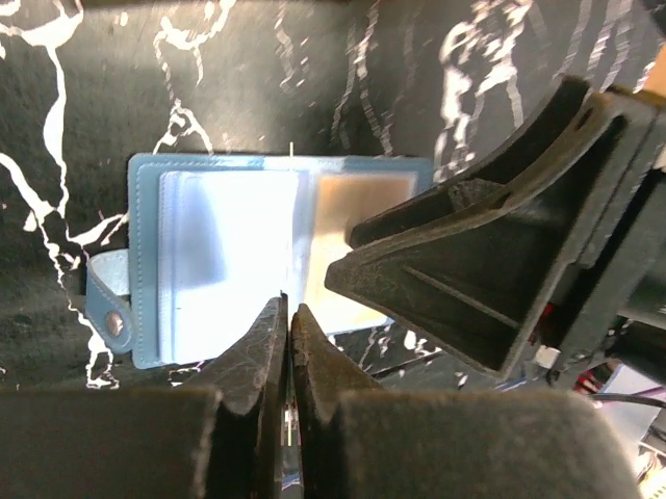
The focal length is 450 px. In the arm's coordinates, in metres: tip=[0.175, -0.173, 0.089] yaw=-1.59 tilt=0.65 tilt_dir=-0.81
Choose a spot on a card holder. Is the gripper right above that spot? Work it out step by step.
Card holder: pixel (240, 218)
Going straight down, the gripper lands at: (219, 238)
Gap right in the picture ≈ 0.010 m
Gap up in the picture ≈ 0.008 m
Picture right, in the arm's axes = (cos(yaw), sin(yaw)) = (cos(-1.59), sin(-1.59)) = (-0.019, -1.000)
Picture up, in the arm's axes = (-sin(yaw), cos(yaw)) = (1.000, -0.019)
Move = gap right × picture right + gap up × picture up = 0.010 × (-0.019, -1.000) + 0.008 × (1.000, -0.019) = (0.008, -0.010) m
Target = tip + move = (0.175, -0.173) + (0.008, -0.010) = (0.183, -0.183) m
Distance to move = √(0.008² + (-0.010)²) = 0.013 m
Lined up (within 0.02 m)? 0.013 < 0.02, so yes
